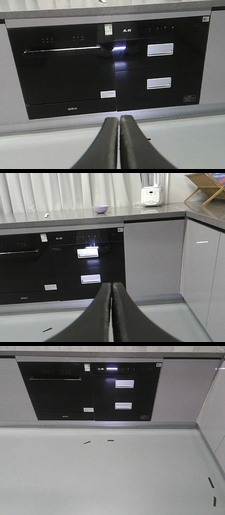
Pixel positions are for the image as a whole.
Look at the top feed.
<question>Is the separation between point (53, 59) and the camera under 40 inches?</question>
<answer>No.</answer>
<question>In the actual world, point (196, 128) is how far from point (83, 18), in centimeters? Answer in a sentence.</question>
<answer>A straight line from point (196, 128) to point (83, 18) would be 101.3 centimeters long.</answer>
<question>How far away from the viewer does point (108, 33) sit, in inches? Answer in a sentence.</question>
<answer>In camera coordinates, point (108, 33) has a depth of 52.7 inches.</answer>
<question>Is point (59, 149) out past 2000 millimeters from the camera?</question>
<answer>No.</answer>
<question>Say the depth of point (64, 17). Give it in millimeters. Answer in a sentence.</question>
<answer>From the viewpoint of this photo, point (64, 17) is 1241 millimeters away.</answer>
